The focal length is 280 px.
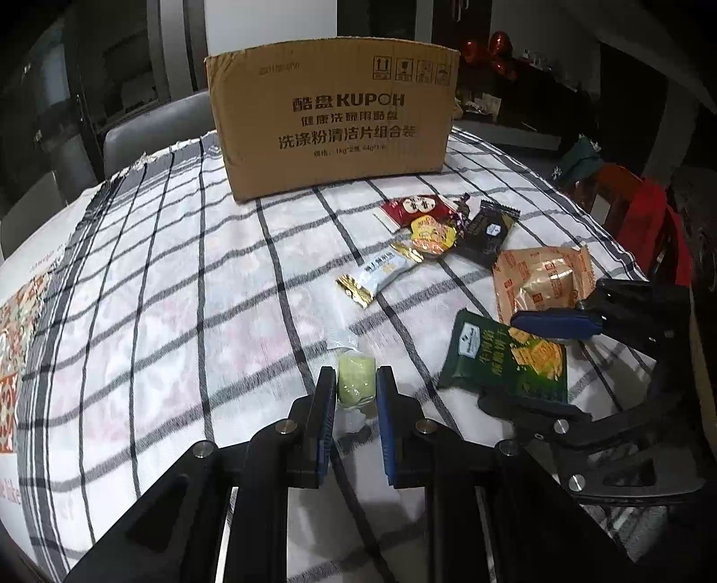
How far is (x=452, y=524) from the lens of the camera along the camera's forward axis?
0.141ft

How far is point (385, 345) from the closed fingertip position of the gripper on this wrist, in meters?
0.031

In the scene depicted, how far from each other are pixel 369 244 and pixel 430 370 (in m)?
0.107

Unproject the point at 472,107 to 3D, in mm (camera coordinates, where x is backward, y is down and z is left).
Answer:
(-1782, -1717, -1015)

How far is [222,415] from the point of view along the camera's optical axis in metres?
0.125

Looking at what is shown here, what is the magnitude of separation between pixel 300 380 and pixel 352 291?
64 mm

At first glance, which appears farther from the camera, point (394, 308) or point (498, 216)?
point (498, 216)

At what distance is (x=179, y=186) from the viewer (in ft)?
0.945

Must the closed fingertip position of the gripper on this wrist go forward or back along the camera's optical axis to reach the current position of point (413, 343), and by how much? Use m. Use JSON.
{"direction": "forward", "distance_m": 0.024}

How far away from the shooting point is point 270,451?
0.067 metres

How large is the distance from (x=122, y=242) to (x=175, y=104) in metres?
0.474

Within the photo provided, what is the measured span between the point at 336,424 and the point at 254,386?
0.048 meters

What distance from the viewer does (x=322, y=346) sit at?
152 mm

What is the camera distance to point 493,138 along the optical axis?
1.994m

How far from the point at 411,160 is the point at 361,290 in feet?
0.592

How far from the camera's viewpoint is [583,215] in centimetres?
26.4

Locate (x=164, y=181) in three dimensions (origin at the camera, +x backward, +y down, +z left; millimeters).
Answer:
(-310, -186, 287)

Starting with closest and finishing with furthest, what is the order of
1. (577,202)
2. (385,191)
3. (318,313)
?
(318,313)
(385,191)
(577,202)

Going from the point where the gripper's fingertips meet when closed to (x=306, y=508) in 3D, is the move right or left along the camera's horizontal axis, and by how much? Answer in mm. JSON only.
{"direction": "left", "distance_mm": 22}

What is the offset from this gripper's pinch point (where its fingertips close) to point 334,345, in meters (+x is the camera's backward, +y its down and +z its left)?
(-0.022, -0.013, 0.011)

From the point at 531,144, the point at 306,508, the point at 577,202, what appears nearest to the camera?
the point at 306,508

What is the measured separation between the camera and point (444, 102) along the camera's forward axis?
0.696ft

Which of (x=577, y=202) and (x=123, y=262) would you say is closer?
(x=123, y=262)

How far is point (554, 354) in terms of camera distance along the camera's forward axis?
13.4cm

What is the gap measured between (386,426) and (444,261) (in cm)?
14.5

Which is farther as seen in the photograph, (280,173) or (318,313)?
(280,173)

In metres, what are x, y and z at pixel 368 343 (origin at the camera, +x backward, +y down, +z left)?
(-0.154, 0.022, -0.007)
